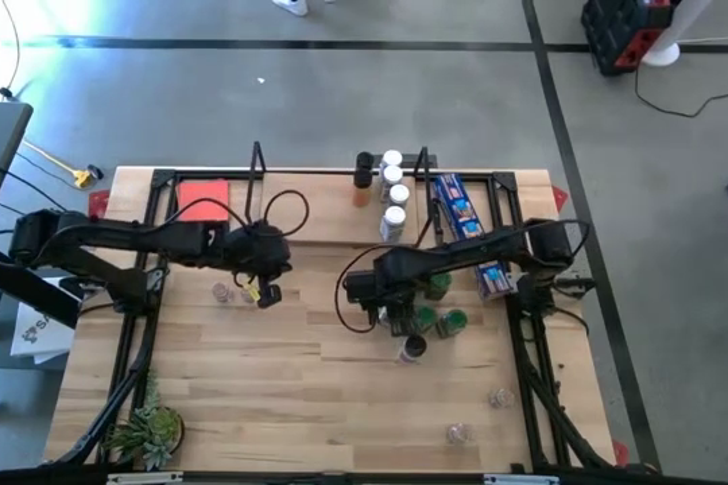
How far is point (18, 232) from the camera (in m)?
0.684
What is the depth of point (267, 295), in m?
0.829
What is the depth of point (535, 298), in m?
0.886
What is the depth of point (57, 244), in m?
0.669
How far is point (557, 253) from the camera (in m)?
0.673
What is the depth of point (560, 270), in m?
0.688
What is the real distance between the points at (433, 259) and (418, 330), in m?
0.222
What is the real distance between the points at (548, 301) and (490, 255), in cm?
30.3
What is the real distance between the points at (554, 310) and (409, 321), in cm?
32.4
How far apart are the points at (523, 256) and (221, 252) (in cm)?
49.4
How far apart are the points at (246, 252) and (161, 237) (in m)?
0.142
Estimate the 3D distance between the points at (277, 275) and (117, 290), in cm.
33.2
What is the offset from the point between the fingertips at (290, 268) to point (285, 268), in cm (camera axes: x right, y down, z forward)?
-0.9, -0.2, -3.1
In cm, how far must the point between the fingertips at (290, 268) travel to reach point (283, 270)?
4.0
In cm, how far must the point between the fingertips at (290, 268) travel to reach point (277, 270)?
7.5
